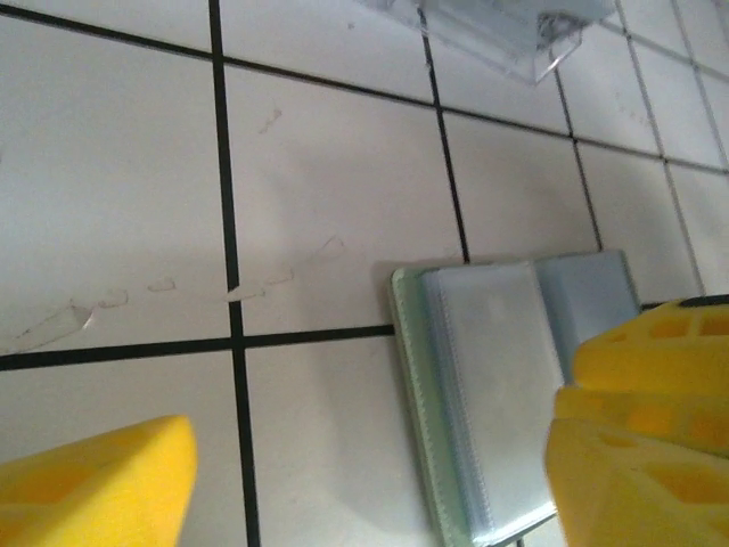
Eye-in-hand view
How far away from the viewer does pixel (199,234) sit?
13.9 cm.

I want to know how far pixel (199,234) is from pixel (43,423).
6.4 cm.

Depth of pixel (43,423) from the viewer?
10.9 cm.

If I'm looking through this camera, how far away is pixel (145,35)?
14.6 cm.

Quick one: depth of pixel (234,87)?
15.8 cm.

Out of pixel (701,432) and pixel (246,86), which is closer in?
Pixel (701,432).

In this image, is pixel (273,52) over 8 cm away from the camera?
Yes.

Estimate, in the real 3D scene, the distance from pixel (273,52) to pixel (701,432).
17.8 cm.

